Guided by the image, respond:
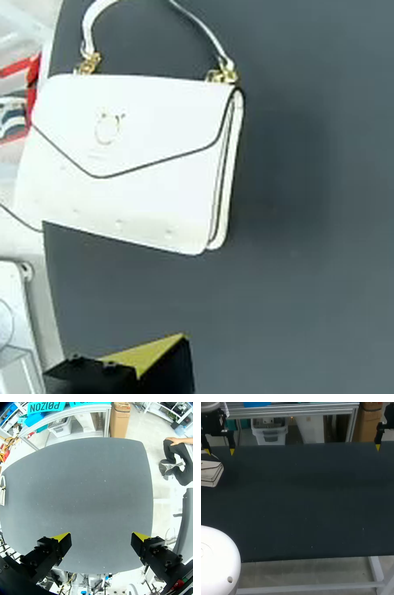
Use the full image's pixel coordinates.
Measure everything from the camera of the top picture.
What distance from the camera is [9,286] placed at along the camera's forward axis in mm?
1262

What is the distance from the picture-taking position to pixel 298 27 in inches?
11.99

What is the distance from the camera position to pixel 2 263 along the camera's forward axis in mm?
1266

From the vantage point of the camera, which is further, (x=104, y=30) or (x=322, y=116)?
(x=104, y=30)

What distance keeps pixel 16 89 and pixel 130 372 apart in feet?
4.880

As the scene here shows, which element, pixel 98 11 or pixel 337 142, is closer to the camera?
pixel 337 142

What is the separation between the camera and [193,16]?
33.7 cm

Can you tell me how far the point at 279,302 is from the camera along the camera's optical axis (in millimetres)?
308

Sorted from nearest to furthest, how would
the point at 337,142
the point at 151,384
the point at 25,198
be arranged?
the point at 151,384 → the point at 337,142 → the point at 25,198

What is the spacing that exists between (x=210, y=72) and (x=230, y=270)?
17.7 centimetres

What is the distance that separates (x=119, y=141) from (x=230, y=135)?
0.291 feet

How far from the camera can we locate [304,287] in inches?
11.84

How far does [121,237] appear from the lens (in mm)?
286

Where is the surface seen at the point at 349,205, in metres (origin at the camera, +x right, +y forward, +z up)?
(0.126, 0.289, -0.007)

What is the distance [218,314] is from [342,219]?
0.459ft

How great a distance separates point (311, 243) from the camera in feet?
0.981

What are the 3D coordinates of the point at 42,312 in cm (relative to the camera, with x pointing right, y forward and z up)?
(-61.4, 128.3, -40.9)
